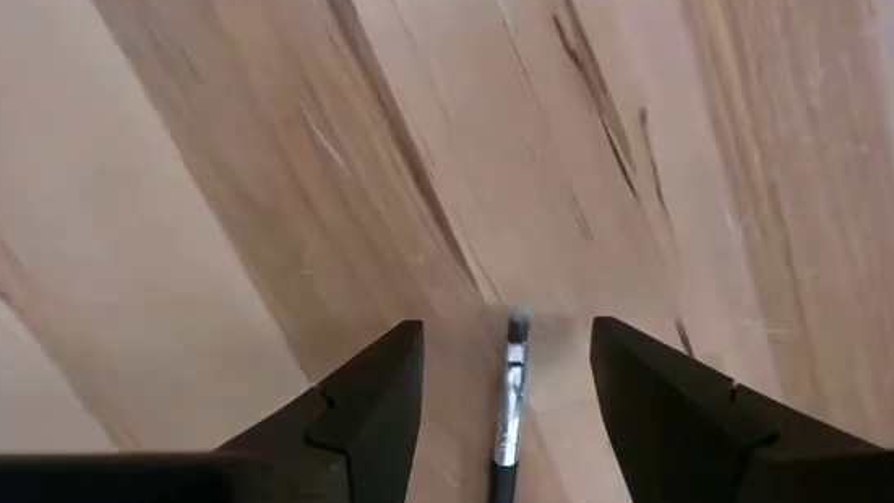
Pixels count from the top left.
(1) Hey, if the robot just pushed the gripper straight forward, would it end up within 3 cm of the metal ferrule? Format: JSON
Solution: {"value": true}
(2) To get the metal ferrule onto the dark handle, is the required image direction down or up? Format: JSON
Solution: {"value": "down"}
